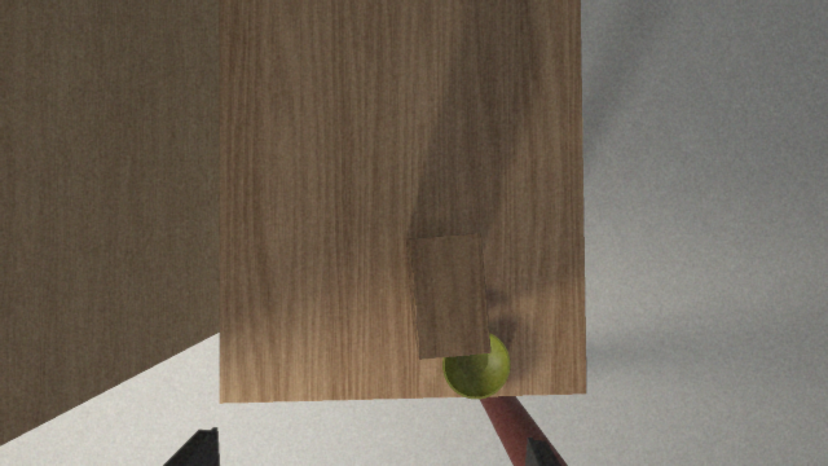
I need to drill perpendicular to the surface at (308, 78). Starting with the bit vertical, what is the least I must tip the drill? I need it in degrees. 0°.
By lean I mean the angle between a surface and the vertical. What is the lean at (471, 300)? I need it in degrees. 90°.
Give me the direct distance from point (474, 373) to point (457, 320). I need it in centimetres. 20 centimeters.
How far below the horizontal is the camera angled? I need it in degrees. 87°.
